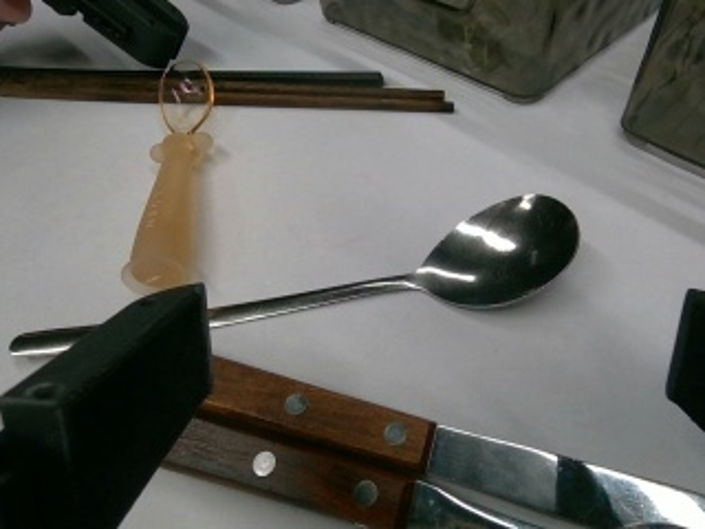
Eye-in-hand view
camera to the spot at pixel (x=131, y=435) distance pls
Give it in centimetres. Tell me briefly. From where the picture was taken, the spot at pixel (x=131, y=435) is about 6.9cm away.
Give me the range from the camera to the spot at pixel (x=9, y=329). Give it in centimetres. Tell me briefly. The spot at pixel (x=9, y=329) lies at roughly 17.3cm from the camera.
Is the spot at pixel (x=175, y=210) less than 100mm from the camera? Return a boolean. false
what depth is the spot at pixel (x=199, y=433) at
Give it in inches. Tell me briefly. Relative to the camera, the spot at pixel (x=199, y=433) sits at a depth of 5.0in.
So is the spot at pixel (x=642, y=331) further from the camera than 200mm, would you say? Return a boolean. false
